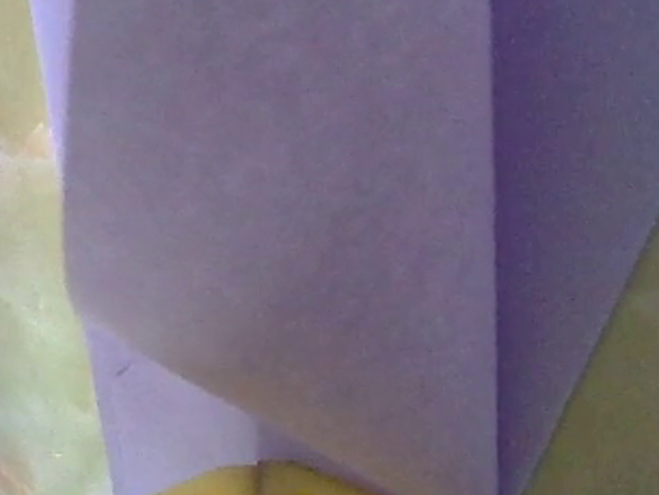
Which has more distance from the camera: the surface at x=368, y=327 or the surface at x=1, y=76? the surface at x=1, y=76
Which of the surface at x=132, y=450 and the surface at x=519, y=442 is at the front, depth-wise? the surface at x=519, y=442
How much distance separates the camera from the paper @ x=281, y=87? approx. 62 mm
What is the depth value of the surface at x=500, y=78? approx. 62 mm
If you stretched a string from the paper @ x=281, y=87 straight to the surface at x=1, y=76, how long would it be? approx. 64 mm
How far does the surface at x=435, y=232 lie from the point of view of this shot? approx. 65 mm
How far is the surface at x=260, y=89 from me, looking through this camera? approx. 62 mm
